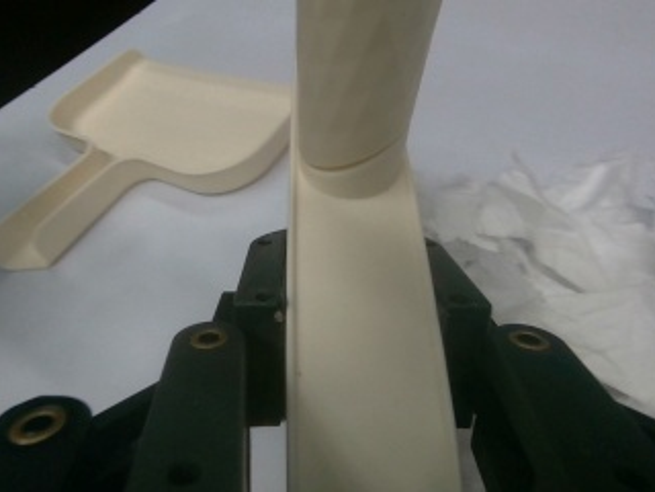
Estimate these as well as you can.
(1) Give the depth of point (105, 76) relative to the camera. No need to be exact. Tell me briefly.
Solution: Close to 32 cm.
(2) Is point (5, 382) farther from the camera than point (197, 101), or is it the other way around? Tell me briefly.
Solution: My answer is point (197, 101).
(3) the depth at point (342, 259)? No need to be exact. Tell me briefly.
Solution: The camera is 9 cm from point (342, 259).
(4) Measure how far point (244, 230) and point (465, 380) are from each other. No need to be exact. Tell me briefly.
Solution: Close to 16 cm.
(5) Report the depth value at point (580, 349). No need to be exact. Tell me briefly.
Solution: Looks like 16 cm.
